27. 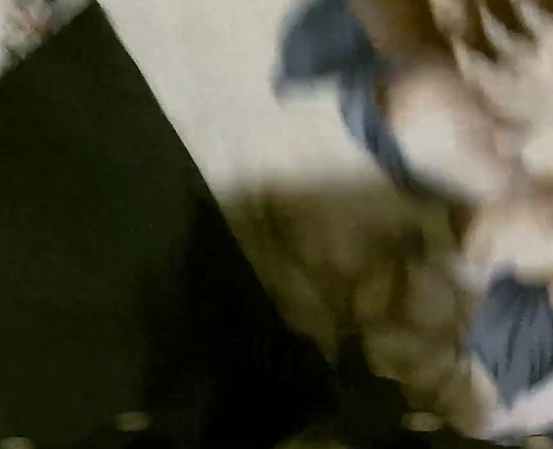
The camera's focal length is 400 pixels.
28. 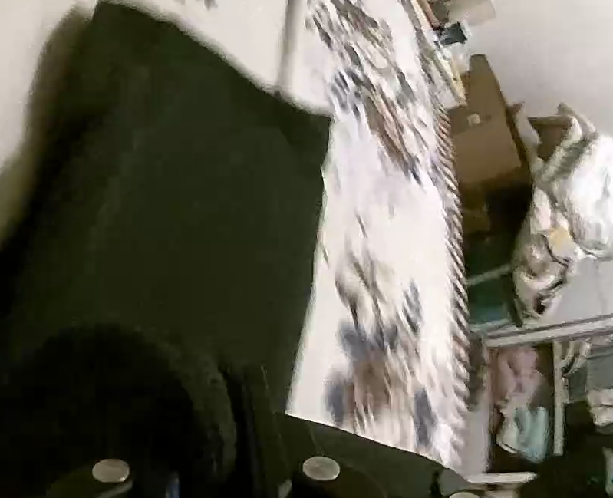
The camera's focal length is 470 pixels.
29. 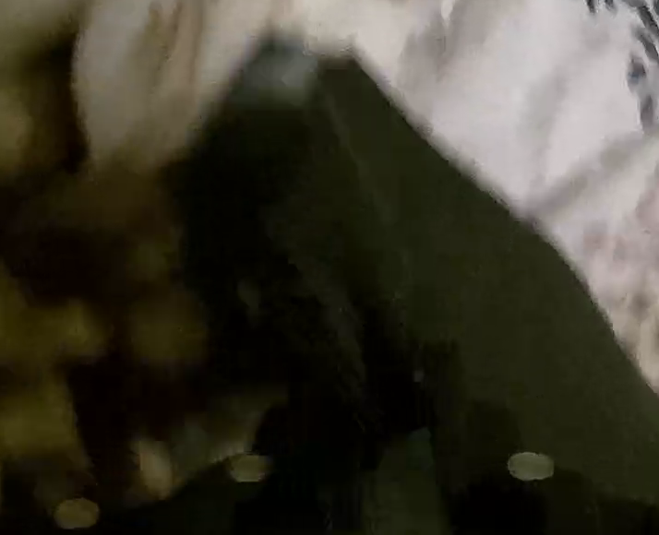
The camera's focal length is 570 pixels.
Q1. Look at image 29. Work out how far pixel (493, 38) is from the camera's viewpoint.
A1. ~165 millimetres

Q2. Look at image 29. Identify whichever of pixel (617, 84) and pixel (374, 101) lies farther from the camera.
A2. pixel (617, 84)

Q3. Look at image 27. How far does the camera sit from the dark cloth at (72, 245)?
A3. ~184 millimetres

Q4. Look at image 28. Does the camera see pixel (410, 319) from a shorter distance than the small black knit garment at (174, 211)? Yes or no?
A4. no

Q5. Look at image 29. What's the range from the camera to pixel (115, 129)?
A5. ~116 millimetres

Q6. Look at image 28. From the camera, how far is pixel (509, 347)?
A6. ~2591 millimetres

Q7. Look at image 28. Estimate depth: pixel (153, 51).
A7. ~275 millimetres

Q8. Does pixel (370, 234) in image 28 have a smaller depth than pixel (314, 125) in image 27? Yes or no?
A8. no

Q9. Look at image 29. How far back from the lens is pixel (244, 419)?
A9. ~122 millimetres

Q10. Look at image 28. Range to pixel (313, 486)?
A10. ~74 millimetres

